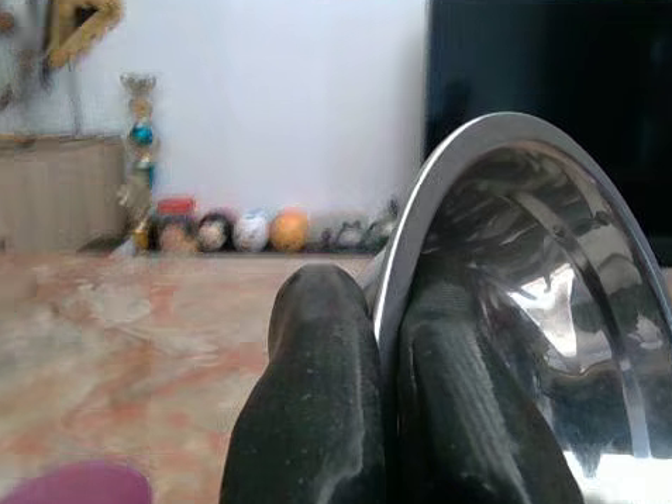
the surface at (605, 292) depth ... 19.1 centimetres
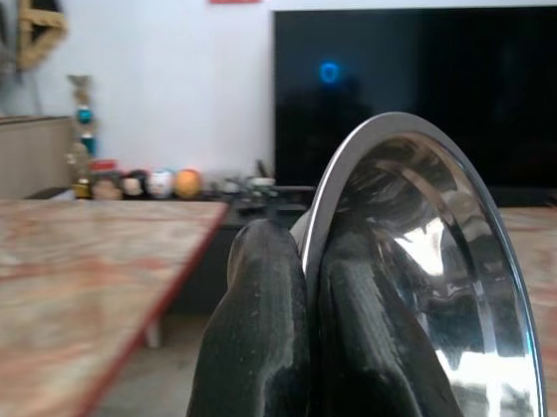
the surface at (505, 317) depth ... 18.5 centimetres
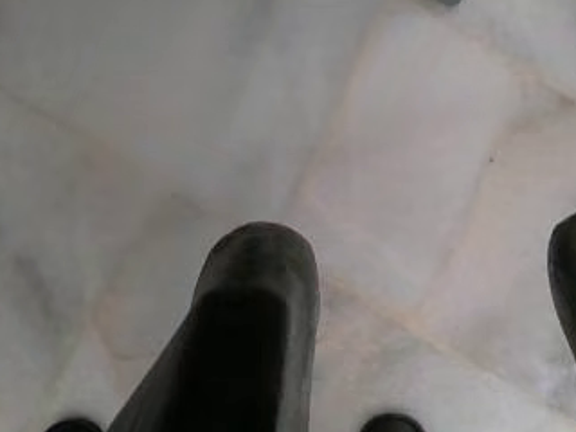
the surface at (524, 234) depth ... 63.2 centimetres
